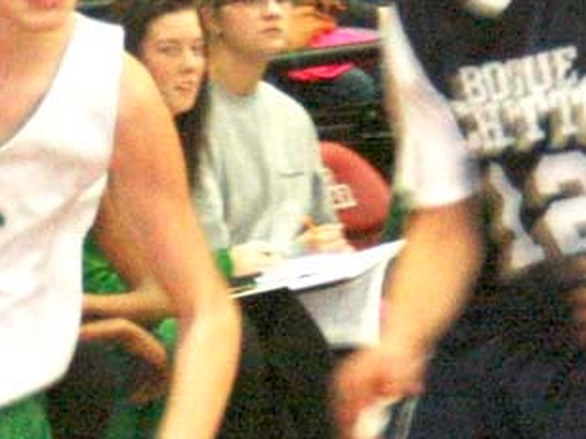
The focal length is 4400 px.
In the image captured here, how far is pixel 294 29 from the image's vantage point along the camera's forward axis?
11965mm

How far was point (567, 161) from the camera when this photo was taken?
5744 mm

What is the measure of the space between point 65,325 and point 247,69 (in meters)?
4.11

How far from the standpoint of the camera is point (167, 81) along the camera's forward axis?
940 cm

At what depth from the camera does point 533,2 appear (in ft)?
18.9

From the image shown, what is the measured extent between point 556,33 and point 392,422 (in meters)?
0.59

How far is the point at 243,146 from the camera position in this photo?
9.78m

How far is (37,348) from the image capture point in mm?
5846

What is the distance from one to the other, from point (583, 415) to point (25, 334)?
75 centimetres

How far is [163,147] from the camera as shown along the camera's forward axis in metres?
5.72

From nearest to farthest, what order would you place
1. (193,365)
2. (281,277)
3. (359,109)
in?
1. (193,365)
2. (281,277)
3. (359,109)

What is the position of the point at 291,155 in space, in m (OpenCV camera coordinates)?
(0.00, -0.14, 9.85)

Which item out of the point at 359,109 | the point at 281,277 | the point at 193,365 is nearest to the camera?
the point at 193,365

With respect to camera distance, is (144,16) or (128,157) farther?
(144,16)

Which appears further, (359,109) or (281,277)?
(359,109)

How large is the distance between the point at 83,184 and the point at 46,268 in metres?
0.16

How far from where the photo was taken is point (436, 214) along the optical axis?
236 inches

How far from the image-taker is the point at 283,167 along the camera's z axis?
9816 millimetres

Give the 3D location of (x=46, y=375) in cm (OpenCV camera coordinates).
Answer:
(-33, 21, 587)

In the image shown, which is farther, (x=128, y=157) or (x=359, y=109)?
(x=359, y=109)

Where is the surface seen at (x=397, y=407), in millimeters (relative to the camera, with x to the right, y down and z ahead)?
(141, 253, 5927)

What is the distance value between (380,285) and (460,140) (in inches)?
138

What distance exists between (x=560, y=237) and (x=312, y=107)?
5943 millimetres
